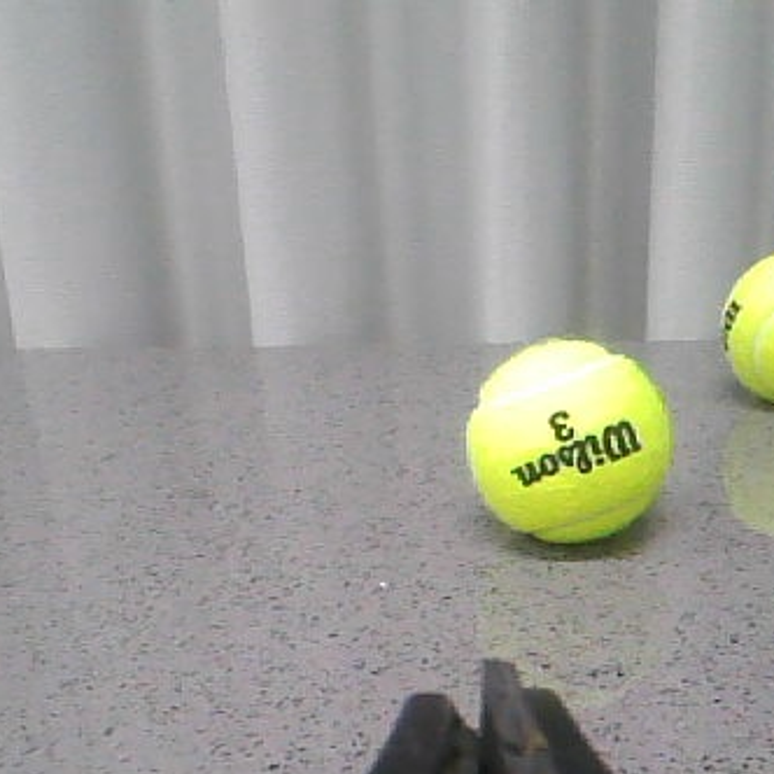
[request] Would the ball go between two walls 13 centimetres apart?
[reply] yes
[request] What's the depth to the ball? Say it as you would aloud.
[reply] thirty-seven centimetres
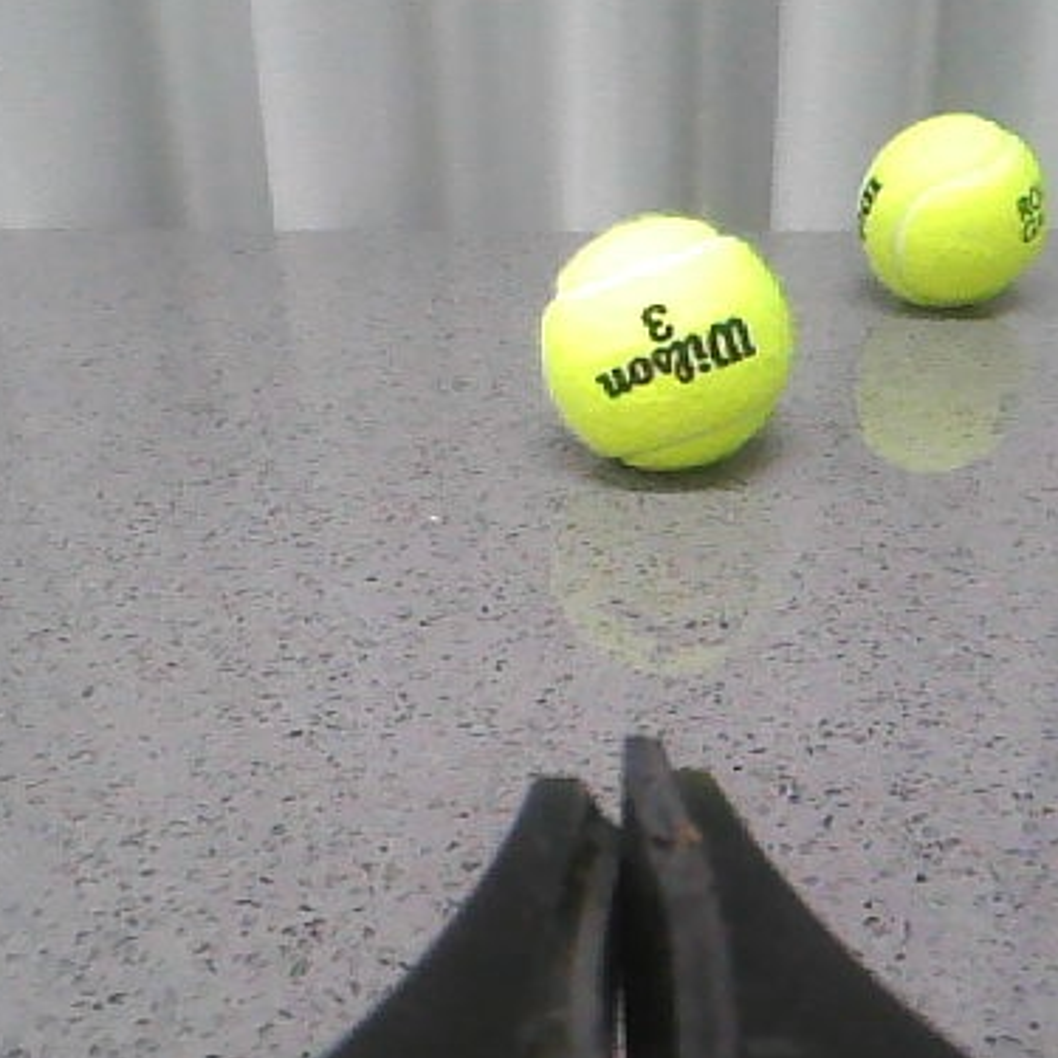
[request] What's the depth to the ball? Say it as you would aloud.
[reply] thirty-six centimetres
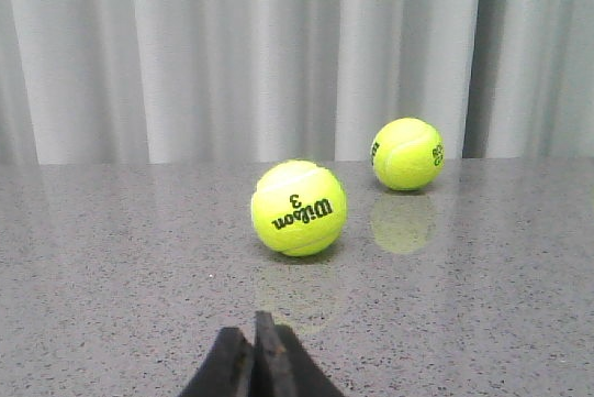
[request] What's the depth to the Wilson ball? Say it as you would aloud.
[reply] thirty-seven centimetres
